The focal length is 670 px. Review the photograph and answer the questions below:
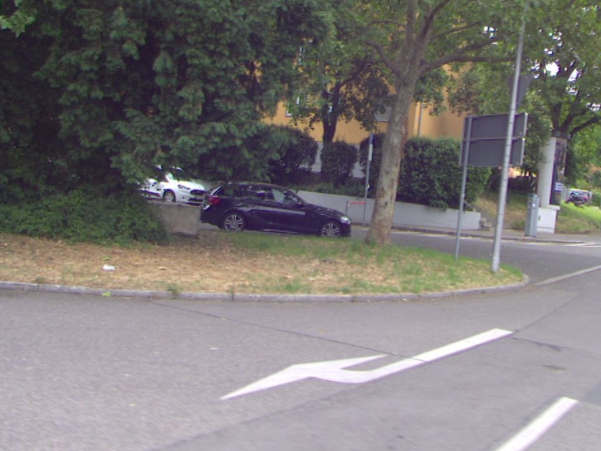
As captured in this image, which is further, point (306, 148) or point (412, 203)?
point (306, 148)

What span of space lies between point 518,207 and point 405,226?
28.2ft

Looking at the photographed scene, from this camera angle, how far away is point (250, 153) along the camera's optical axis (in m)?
11.6

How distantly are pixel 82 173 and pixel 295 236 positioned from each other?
685cm

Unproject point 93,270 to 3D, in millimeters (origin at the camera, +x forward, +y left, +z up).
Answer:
(9957, 2971, -614)

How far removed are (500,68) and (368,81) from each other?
347 inches

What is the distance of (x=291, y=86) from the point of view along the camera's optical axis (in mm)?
11274

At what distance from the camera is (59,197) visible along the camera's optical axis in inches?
469

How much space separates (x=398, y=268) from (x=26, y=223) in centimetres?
667

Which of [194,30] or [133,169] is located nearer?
[194,30]

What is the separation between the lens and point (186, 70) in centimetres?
1163

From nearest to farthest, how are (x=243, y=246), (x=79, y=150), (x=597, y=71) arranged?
(x=79, y=150) < (x=243, y=246) < (x=597, y=71)

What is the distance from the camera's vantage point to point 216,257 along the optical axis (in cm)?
1214

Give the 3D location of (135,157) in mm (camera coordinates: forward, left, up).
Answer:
(10591, 2554, 1035)

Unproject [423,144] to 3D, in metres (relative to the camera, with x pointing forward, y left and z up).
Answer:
(28.02, -5.27, 3.30)

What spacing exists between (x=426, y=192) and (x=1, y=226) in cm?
1930

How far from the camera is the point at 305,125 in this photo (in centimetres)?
3574

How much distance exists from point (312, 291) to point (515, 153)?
6.29 metres

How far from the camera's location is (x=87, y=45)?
10.7 metres

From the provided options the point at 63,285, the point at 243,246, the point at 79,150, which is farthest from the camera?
the point at 243,246

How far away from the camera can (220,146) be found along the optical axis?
10.8 m

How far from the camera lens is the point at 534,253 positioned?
20155 mm

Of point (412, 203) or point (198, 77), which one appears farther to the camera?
point (412, 203)
